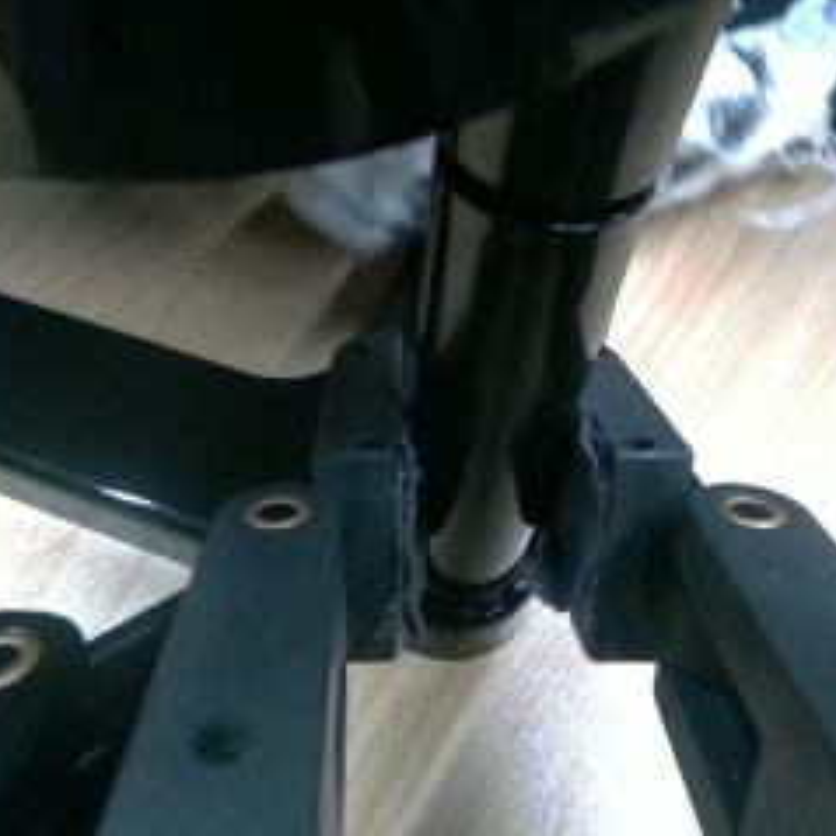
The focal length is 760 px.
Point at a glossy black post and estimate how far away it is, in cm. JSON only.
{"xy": [554, 162], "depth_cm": 5.7}
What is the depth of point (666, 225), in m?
0.165
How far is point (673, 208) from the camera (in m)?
0.168
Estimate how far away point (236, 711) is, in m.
0.051
